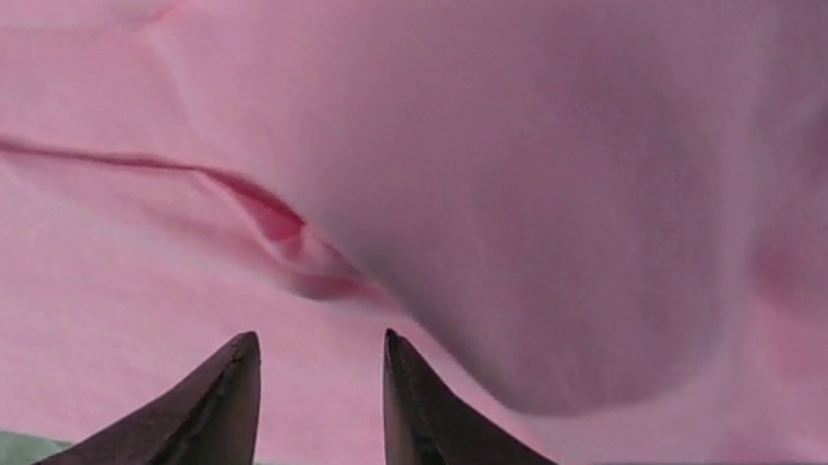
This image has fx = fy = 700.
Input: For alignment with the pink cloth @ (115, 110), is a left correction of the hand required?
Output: yes
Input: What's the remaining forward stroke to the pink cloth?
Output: 4.2 cm
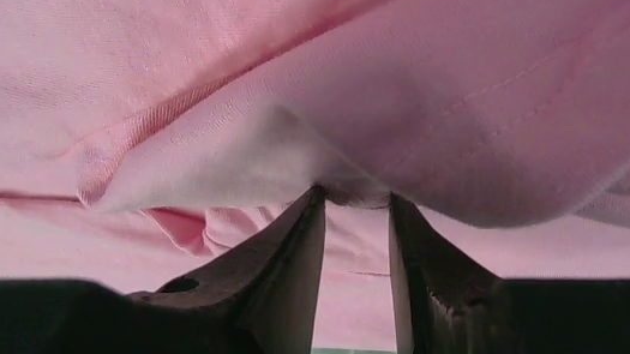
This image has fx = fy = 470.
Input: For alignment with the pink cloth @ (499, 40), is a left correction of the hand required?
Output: no
